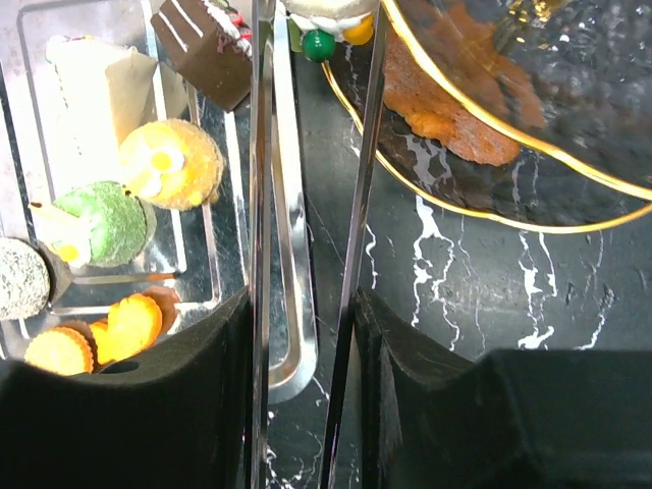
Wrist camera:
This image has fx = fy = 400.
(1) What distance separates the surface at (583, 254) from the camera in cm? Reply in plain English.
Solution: The surface at (583, 254) sits about 23.6 cm away.
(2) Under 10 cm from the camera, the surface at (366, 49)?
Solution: Nope.
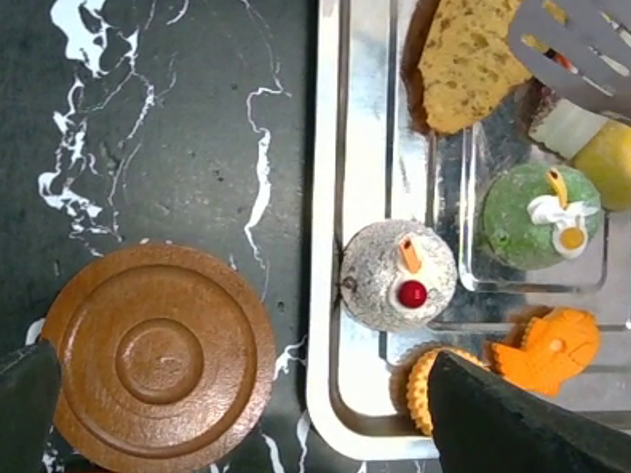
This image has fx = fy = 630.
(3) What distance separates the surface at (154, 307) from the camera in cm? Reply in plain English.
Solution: The surface at (154, 307) sits about 28.1 cm away.
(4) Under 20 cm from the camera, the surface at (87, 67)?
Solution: Nope.
